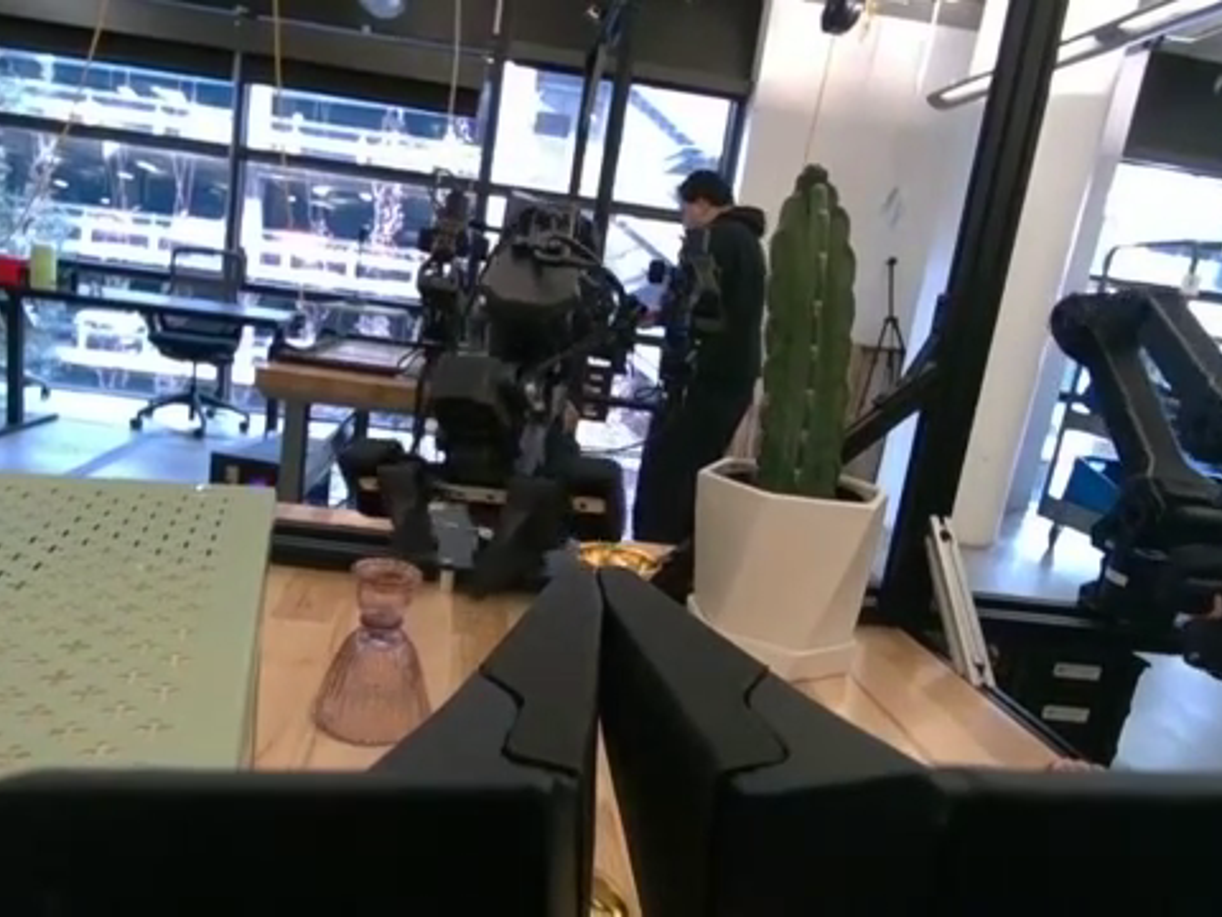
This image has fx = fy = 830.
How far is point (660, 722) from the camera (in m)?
0.071
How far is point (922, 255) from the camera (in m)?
4.670
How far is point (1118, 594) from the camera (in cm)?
80.6
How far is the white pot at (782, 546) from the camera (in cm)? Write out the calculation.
True size ≈ 12.8 cm
Edge pixels: (695, 557), (863, 586)
Apparent size = √((863 - 695)² + (586 - 557)²) = 170 px
Depth = focal length × true size / apparent size = 830 × 12.8 / 170 = 62.5 cm
